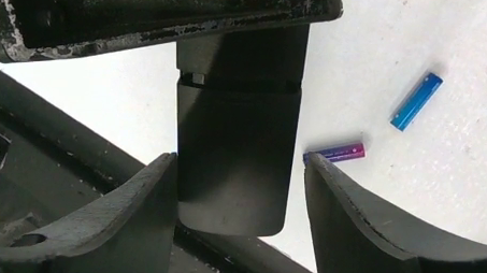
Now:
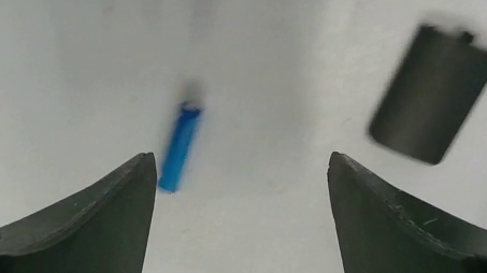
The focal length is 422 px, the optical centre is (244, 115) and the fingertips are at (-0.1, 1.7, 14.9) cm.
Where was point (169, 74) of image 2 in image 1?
[426, 52]
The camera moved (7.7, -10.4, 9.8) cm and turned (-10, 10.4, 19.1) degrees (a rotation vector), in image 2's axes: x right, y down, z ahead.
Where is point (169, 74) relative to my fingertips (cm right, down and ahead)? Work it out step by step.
Same point in image 1: (426, 52)
Lens distortion: small
Without the rotation = (426, 52) rotated by (10, -10.4, -19.1) degrees = (307, -64)
Parallax in x = 307 - 169 = 138 px
Pixels from centre = 307 - 244 = 63 px
Depth = (focal length * move right - pixels from centre * move ahead) / parallax = (422 * 7.7 - 63 * 9.8) / 138 = (3249.4 - 617.4) / 138 = 2632 / 138 = 19.1 cm
Right of the camera = (x - centre x) * depth / focal length = (169 - 244) * 19.1 / 422 = -3.4 cm
Down from the camera = (y - centre y) * depth / focal length = (74 - 115) * 19.1 / 422 = -1.9 cm
From the fingertips = (right, down, depth) - fingertips = (-3.4, -1.9, 19.1) - (-0.1, 1.7, 14.9) = (-3.3, -3.6, 4.2) cm
Would the fingertips close on that exact spot? no
